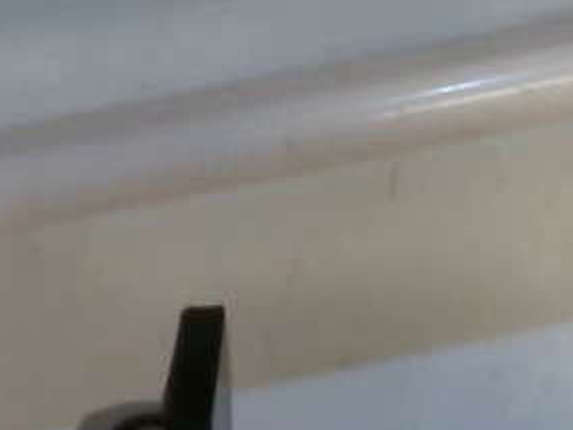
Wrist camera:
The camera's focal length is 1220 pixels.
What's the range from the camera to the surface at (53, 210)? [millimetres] 240
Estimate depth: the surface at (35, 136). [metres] 0.242
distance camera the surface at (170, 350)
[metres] 0.313
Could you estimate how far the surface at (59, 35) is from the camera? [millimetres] 365
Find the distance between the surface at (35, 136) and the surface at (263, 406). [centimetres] 9.9
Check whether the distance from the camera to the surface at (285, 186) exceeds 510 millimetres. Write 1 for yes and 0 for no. 0
